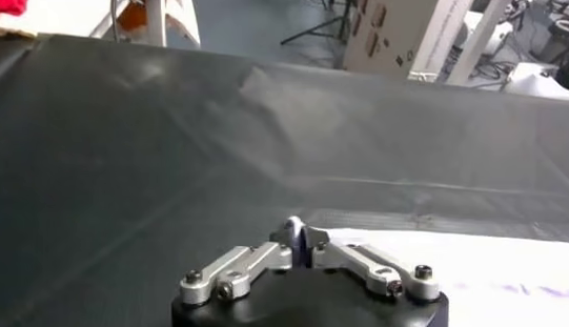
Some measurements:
depth to the point at column 46, row 165 ... 237 mm
the point at column 554, row 104 distance from viewpoint ... 417 mm
depth reading for the point at column 5, row 239 ... 196 mm
the point at column 554, row 104 → the point at column 282, row 294 length ... 443 mm
deeper of the point at column 458, row 115 and the point at column 282, row 294 ... the point at column 458, row 115
